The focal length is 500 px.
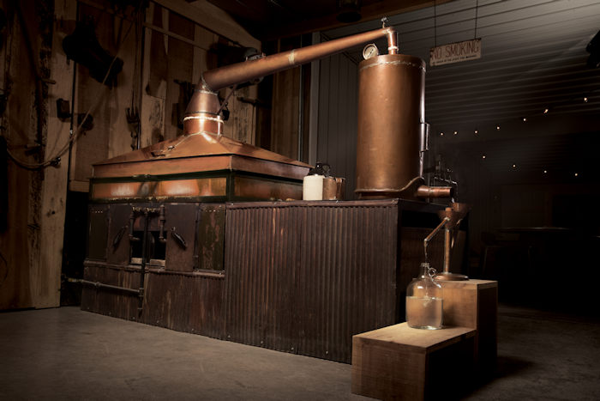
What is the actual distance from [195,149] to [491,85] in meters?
7.74

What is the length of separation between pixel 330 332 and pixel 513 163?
17.4 m

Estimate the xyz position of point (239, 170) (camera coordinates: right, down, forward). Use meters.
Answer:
(-0.45, -0.22, 3.65)

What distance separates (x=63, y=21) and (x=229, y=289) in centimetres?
313

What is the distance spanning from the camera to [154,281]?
13.0ft

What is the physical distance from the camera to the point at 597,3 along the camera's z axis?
248 inches

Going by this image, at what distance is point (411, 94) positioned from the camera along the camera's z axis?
3.24 meters

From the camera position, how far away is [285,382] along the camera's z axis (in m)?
2.53

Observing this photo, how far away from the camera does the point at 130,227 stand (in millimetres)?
4137

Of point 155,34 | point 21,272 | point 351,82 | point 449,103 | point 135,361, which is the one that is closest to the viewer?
point 135,361

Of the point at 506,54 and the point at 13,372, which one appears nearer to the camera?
the point at 13,372

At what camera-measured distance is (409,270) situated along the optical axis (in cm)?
304

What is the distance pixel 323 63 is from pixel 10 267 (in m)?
4.70

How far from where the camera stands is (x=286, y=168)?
406 cm

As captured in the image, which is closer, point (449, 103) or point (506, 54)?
point (506, 54)

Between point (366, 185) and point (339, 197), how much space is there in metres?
0.32

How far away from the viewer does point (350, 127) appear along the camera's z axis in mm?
7645

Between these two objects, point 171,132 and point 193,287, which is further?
point 171,132

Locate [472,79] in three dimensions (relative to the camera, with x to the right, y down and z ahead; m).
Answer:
(3.33, -2.33, 9.56)

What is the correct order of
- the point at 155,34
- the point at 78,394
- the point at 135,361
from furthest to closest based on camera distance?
the point at 155,34, the point at 135,361, the point at 78,394

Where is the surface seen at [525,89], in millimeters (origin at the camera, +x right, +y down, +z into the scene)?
(4561, -2241, 10055)

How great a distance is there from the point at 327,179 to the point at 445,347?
1.49 meters

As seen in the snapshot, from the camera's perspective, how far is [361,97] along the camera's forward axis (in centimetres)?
335
